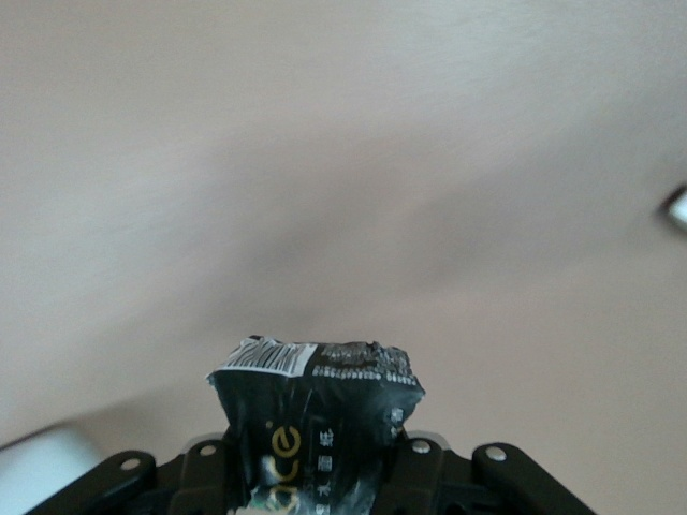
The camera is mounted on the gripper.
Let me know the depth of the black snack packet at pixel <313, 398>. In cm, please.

About 11.3cm from the camera.

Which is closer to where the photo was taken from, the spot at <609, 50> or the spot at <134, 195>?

Closer: the spot at <609, 50>

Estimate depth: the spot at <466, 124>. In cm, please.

Estimated at 21.1cm.

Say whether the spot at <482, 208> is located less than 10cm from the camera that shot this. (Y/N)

N

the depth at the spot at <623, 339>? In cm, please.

Around 24.6cm.

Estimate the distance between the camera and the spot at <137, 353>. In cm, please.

28.1cm from the camera.

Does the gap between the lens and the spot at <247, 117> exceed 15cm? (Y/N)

Y

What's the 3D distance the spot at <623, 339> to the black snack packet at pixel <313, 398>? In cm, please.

21.9cm or so.

